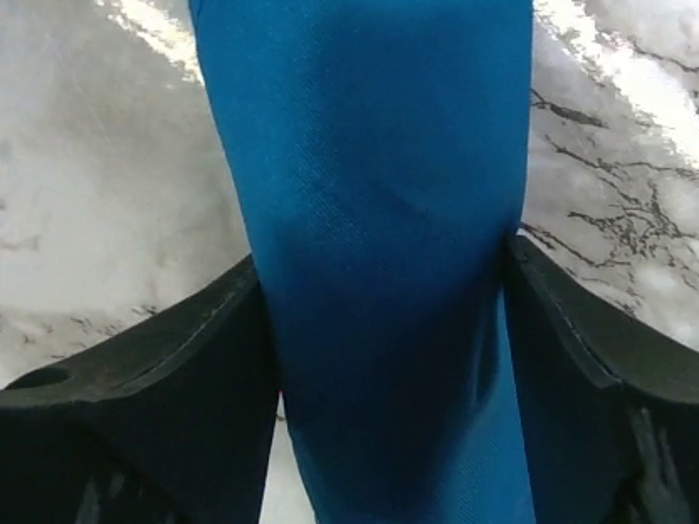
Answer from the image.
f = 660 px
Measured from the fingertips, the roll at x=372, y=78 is 54 mm away.
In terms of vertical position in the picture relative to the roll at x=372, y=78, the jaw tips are further down.
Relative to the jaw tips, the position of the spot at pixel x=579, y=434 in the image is lower.
